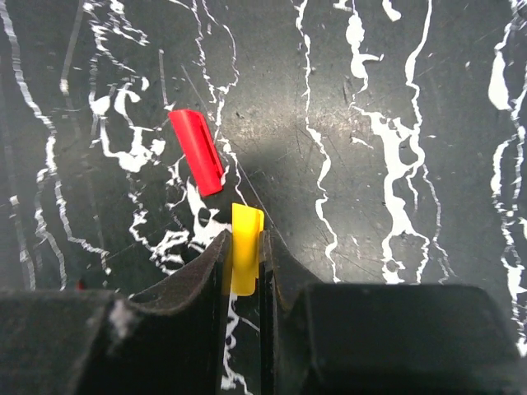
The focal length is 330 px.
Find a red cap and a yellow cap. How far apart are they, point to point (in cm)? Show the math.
Red cap: at (198, 151), depth ≈ 14.9 cm
Yellow cap: at (245, 234), depth ≈ 14.6 cm
Gap across the image ≈ 4.4 cm
Depth gap = 14.9 - 14.6 = 0.3 cm
Straight-line distance = √(gap across the image² + depth gap²) = √(4.4² + 0.3²) = 4.4 cm
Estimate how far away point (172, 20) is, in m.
0.152
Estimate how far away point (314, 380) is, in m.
0.033
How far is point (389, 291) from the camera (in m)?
0.034
